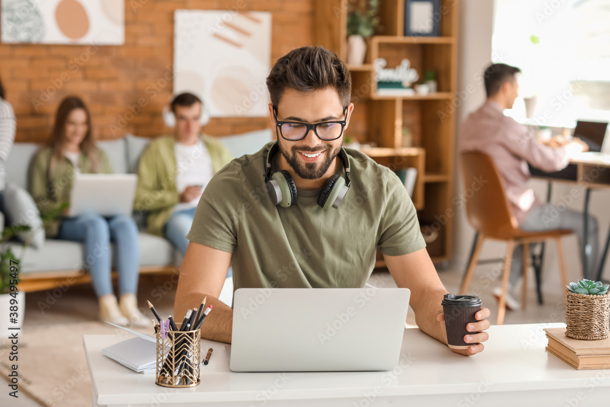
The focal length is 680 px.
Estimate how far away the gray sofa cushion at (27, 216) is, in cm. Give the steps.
Edges: (12, 183), (36, 248)
True size ≈ 35.4 cm
Size in pixels = √((36 − 12)² + (248 − 183)²) = 69 px
Depth = focal length × true size / size in pixels = 680 × 35.4 / 69 = 348.9 cm
